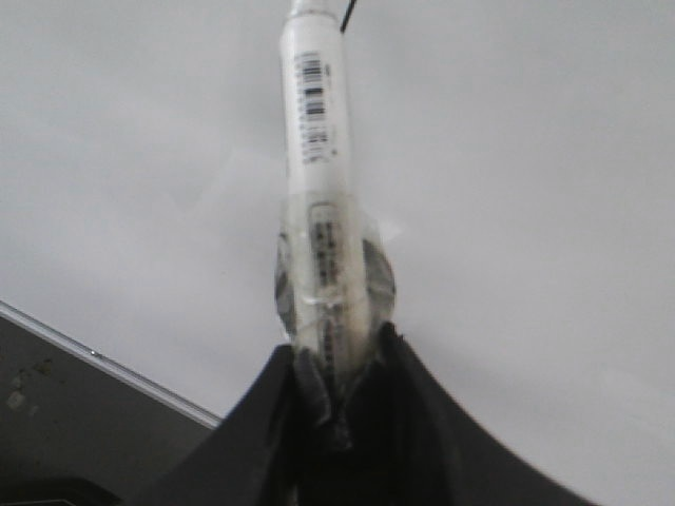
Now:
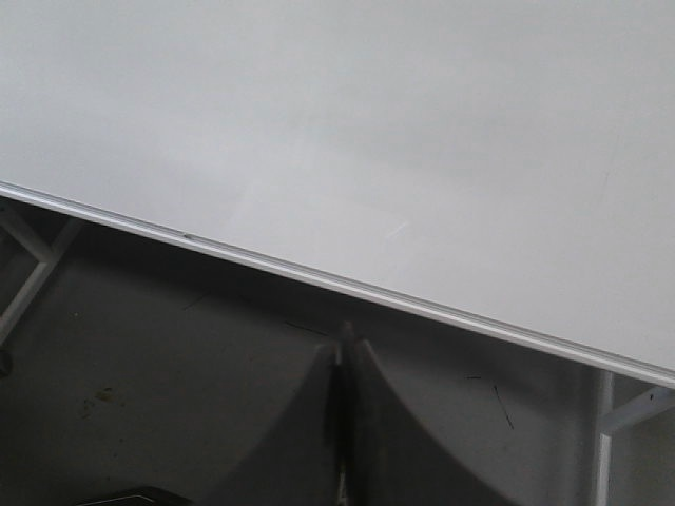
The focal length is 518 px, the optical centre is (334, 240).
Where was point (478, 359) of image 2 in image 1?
hidden
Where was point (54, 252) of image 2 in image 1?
out of view
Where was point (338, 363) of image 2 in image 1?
on the gripper
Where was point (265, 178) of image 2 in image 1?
[201, 334]
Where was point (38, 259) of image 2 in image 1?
out of view
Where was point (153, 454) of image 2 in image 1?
[89, 443]
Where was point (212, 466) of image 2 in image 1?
[151, 465]
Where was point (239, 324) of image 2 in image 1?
hidden
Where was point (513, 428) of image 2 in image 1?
hidden
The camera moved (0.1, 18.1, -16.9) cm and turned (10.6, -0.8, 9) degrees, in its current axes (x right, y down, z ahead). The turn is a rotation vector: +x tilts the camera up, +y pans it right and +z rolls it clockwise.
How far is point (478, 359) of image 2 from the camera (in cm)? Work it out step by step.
Same point in image 1: hidden, so can't triangulate
Depth: about 114.3 cm
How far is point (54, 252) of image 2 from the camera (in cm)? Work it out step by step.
Same point in image 1: out of view, so can't triangulate
Depth: about 125.0 cm
